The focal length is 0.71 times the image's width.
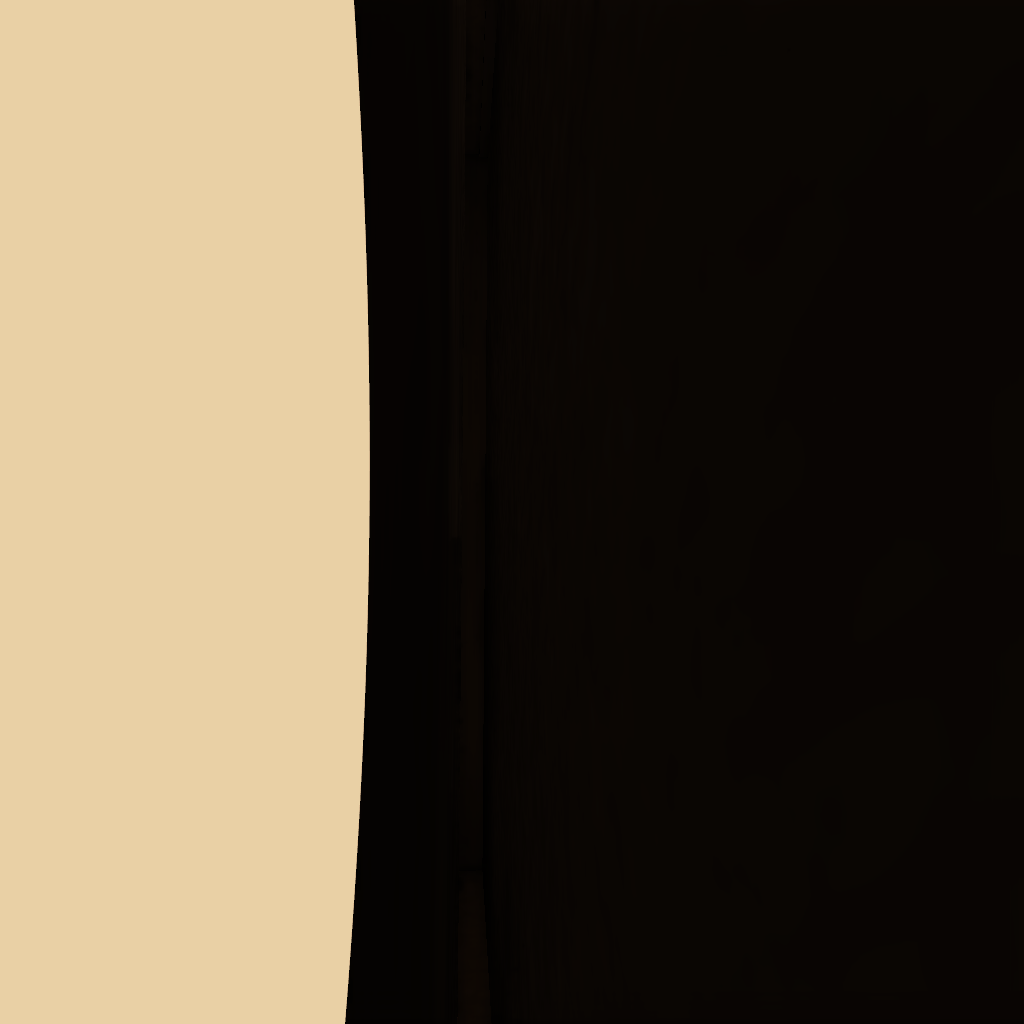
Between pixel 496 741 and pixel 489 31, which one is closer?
pixel 496 741

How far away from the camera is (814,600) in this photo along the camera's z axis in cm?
16.3

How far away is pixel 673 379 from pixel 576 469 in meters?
0.234

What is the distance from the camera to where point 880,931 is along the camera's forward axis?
13.6cm

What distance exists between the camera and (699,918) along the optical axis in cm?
23.9

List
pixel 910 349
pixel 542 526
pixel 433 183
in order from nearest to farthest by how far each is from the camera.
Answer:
pixel 433 183 < pixel 910 349 < pixel 542 526

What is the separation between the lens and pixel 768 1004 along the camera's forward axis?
0.607 feet

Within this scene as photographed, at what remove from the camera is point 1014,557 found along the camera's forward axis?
0.104m

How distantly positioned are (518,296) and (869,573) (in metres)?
0.981

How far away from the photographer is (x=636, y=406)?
33.2cm

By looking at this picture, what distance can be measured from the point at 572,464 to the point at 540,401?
0.236 meters

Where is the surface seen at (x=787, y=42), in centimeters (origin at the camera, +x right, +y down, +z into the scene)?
(6.7, -11.4, 17.9)

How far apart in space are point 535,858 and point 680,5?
73.0 cm

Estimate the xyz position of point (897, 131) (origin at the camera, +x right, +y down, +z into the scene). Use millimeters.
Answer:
(69, -69, 133)

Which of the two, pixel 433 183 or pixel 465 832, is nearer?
pixel 433 183

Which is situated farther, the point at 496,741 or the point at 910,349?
the point at 496,741

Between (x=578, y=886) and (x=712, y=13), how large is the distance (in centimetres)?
47.4

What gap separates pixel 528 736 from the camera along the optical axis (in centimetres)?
84.9

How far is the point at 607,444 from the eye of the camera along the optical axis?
1.306ft

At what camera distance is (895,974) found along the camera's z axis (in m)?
0.131

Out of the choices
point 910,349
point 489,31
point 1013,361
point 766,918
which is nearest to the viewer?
point 1013,361

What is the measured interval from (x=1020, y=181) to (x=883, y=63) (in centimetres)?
5.1

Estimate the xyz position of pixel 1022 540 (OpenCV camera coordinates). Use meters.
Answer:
(0.071, 0.004, 0.102)
